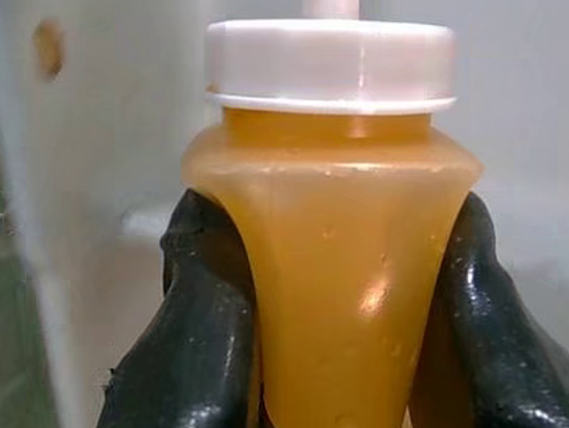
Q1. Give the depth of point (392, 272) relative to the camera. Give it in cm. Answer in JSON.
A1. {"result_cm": 6.8}

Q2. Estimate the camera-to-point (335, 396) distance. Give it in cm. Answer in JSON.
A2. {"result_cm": 7.4}

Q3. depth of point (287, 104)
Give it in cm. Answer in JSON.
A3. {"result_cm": 6.5}

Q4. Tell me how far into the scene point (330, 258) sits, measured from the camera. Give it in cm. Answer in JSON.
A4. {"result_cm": 6.7}

